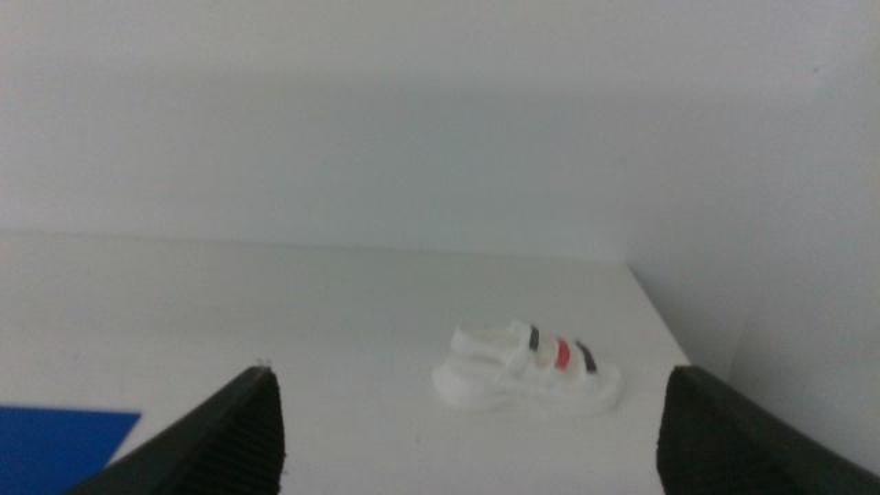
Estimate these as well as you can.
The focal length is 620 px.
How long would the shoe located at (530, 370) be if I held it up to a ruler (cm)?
approximately 12.5 cm
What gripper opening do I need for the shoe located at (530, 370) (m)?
approximately 0.054 m
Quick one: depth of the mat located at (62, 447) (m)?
approximately 0.362 m
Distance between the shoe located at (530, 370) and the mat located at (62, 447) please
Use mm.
approximately 284 mm
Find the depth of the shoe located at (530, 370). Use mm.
approximately 403 mm
